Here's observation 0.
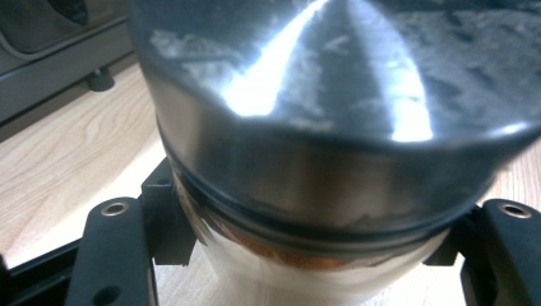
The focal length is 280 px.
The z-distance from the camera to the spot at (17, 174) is 14.3 cm.
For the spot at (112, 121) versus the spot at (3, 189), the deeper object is the spot at (112, 121).
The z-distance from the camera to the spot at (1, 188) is 13.6 cm.
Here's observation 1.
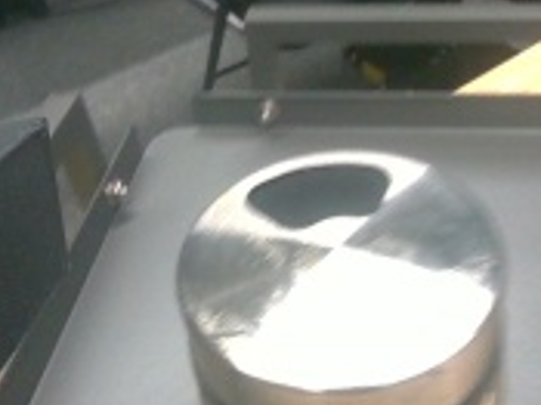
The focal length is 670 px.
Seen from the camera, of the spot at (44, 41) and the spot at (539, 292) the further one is the spot at (44, 41).
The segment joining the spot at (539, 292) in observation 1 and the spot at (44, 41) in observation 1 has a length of 185.1 cm.
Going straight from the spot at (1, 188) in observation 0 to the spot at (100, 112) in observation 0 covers 6.4 cm.
